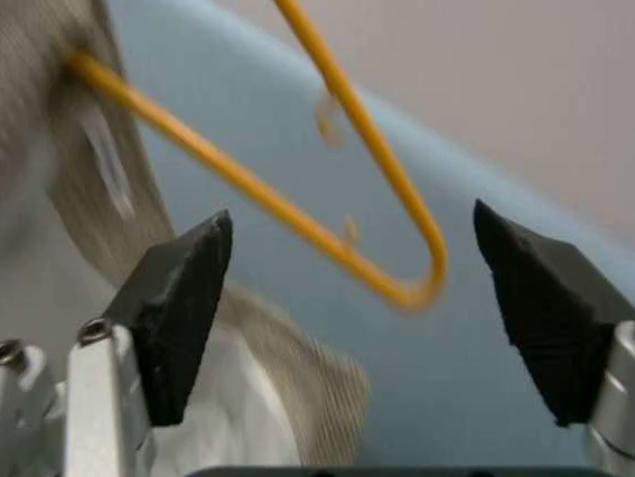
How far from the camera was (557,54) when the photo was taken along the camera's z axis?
54.2cm

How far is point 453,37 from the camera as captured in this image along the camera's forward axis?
2.002 ft

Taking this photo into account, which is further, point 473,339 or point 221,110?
point 221,110

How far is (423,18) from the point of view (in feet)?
2.069

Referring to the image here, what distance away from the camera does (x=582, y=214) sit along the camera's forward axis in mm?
551

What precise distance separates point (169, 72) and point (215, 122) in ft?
0.482

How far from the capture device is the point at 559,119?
1.805 ft

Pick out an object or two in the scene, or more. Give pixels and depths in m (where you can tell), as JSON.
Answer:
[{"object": "light blue sofa", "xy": [494, 411], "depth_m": 0.482}, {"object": "knitted garment", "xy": [25, 64]}, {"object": "pale wall", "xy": [528, 50], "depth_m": 0.560}, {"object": "orange hanger", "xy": [365, 124]}, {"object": "white cloth", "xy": [232, 421]}]

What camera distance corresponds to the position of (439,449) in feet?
1.707

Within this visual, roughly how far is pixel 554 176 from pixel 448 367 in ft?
0.945

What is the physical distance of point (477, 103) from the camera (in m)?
0.606

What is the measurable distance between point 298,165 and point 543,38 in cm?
41.1

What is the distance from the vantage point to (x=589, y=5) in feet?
1.686

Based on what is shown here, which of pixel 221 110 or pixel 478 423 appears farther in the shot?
pixel 221 110

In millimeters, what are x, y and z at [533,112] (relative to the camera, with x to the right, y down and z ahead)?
(343, -150, 566)

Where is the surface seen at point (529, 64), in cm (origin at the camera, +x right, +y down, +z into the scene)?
(33.4, -20.6, 56.1)

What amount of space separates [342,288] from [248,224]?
205 millimetres
